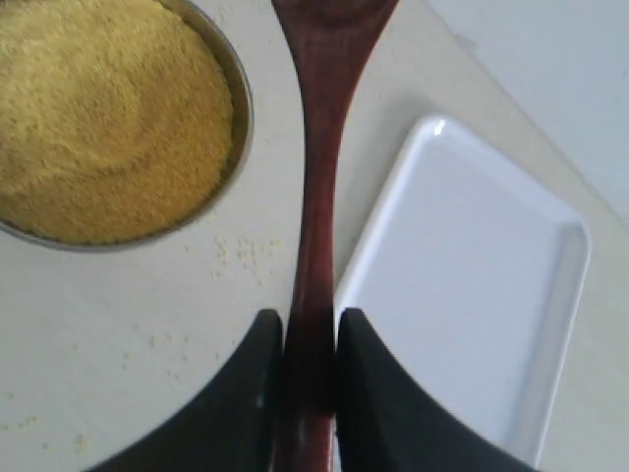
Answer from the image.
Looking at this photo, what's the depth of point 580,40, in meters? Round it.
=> The camera is 0.35 m from point 580,40.
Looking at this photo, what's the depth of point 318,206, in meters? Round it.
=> The camera is 0.11 m from point 318,206.
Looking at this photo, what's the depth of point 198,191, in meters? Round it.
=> The camera is 0.25 m from point 198,191.
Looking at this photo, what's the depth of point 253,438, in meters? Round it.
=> The camera is 0.07 m from point 253,438.
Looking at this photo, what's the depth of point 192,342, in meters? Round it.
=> The camera is 0.28 m from point 192,342.
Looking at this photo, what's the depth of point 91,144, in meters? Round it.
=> The camera is 0.24 m from point 91,144.
